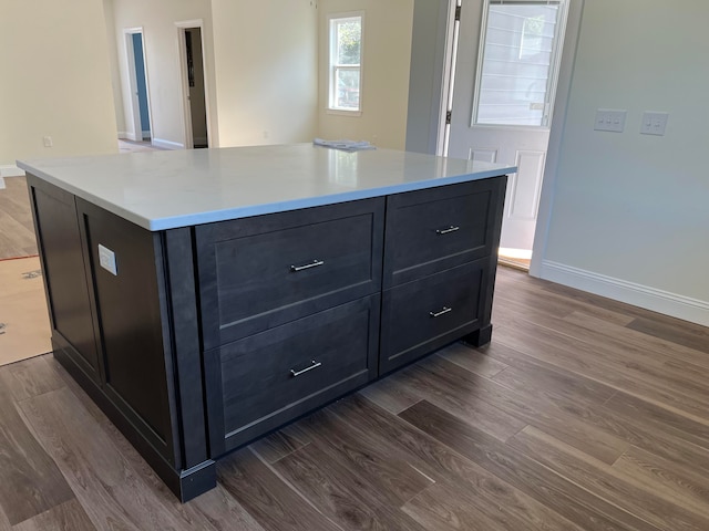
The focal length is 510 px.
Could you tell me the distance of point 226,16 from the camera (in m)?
7.54

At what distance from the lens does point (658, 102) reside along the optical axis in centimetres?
292

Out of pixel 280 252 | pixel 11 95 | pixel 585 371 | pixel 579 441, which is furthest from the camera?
pixel 11 95

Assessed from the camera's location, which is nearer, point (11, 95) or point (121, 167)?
point (121, 167)

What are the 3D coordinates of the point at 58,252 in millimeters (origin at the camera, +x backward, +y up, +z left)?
(-1987, 49, 1146)

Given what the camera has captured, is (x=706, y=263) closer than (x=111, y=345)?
No

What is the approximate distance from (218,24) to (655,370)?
7.34m

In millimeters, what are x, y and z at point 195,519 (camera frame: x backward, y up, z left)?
(-1505, -744, 465)

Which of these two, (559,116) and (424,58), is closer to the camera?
(559,116)

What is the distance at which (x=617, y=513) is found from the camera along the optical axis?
1.58 meters

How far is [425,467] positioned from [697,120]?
2435 millimetres

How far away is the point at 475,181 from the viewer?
2.24m

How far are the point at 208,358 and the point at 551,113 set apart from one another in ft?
10.1

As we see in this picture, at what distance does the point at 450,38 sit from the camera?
12.5 feet

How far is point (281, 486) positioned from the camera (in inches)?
64.8

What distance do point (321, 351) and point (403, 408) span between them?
0.48m

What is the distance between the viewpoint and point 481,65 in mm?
3711

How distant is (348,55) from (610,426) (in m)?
7.35

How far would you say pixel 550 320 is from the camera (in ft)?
9.66

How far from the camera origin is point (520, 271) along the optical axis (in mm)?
3758

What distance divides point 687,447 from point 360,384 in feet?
4.04

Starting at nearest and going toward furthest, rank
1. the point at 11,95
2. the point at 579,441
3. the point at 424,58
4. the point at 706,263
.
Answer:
1. the point at 579,441
2. the point at 706,263
3. the point at 424,58
4. the point at 11,95

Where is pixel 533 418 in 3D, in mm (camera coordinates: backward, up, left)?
(-2041, -609, -710)
